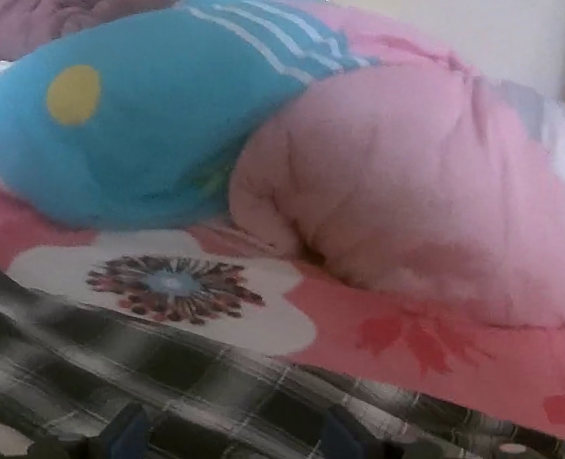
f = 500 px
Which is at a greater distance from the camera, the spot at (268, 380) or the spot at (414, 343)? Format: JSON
{"result": "spot at (414, 343)"}
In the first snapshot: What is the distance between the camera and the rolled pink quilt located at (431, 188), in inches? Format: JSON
{"result_in": 16.4}
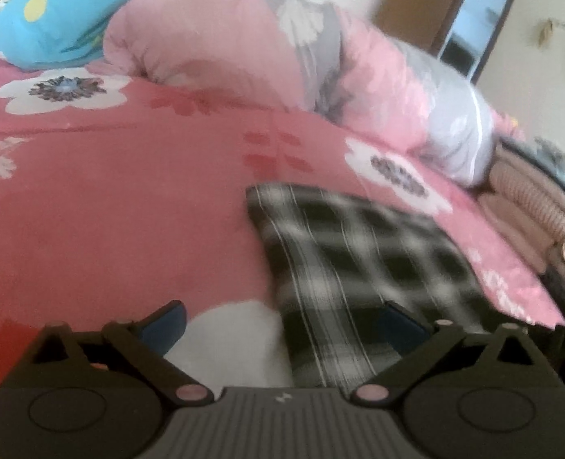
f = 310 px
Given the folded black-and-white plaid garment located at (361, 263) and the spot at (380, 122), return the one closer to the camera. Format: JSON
{"result": "folded black-and-white plaid garment located at (361, 263)"}
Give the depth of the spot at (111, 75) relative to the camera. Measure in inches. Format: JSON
{"result_in": 17.4}
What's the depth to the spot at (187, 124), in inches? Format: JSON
{"result_in": 15.6}
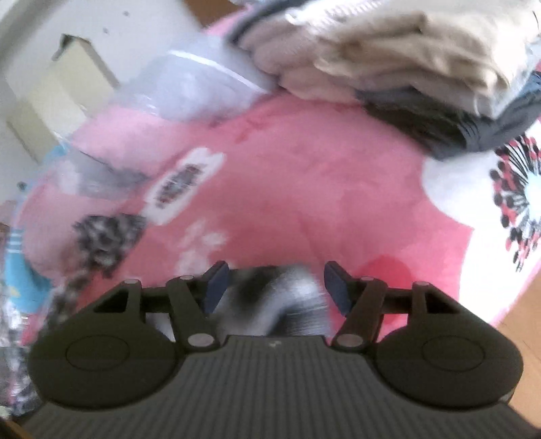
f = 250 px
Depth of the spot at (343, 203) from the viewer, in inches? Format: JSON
{"result_in": 8.9}
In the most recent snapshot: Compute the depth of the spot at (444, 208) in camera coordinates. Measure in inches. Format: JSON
{"result_in": 6.5}
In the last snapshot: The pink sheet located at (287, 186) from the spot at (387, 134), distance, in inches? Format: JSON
{"result_in": 5.2}
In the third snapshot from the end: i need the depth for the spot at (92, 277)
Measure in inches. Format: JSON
{"result_in": 14.4}
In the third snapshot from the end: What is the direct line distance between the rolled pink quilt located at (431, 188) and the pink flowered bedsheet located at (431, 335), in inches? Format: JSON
{"result_in": 4.9}
